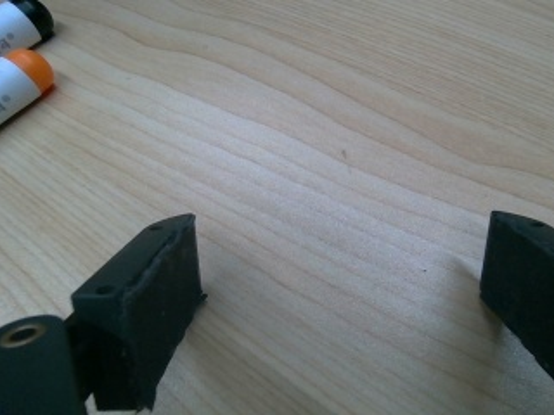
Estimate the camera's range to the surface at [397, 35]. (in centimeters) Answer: About 15.1 cm.
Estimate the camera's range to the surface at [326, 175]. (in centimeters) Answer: About 12.0 cm.
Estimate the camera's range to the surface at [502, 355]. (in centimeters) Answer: About 8.9 cm.
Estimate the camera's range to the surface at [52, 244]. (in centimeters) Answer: About 11.5 cm.
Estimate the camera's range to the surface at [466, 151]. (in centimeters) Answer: About 12.0 cm.
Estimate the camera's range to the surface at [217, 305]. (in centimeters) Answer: About 10.2 cm.
